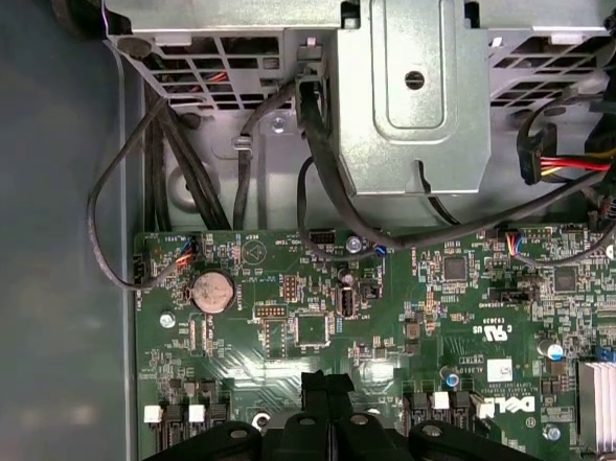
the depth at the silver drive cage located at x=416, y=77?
5.3 in
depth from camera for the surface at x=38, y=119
5.2 in
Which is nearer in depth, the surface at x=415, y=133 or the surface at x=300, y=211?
The surface at x=415, y=133
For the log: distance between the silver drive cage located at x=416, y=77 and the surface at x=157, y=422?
7.3 in
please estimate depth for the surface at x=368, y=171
5.1 in
